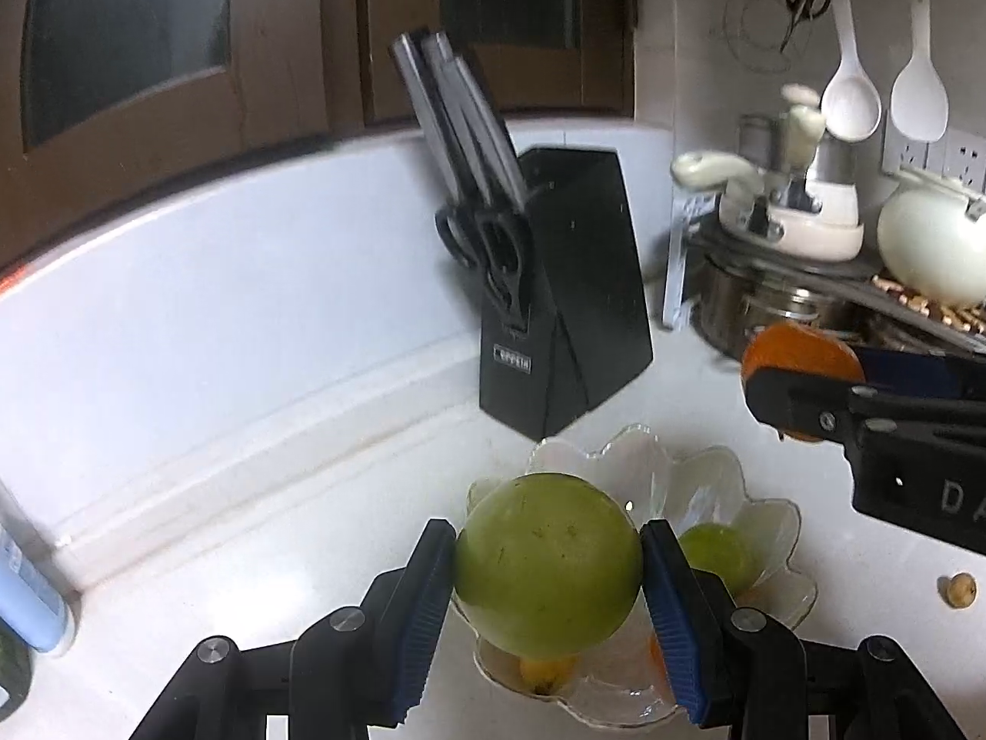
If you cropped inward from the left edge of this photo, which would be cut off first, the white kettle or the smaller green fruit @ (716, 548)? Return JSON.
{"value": "the smaller green fruit"}

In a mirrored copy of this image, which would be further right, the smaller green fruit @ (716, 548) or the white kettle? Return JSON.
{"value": "the smaller green fruit"}

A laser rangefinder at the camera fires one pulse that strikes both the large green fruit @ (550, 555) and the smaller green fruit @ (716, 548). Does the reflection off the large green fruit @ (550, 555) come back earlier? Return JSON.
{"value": "yes"}

